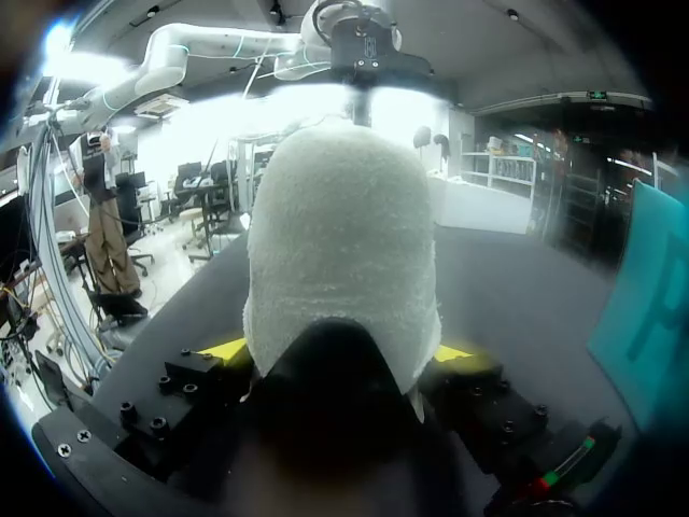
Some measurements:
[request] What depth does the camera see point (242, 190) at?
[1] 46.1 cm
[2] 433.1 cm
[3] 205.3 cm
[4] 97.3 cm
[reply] [3]
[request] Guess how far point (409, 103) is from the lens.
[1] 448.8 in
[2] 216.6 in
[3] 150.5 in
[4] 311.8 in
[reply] [3]
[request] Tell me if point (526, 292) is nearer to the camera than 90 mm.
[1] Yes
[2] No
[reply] [2]
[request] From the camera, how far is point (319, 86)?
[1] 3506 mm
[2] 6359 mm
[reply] [1]
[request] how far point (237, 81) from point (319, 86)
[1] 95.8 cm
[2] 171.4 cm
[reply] [2]
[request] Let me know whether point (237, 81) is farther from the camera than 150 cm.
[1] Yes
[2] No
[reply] [1]
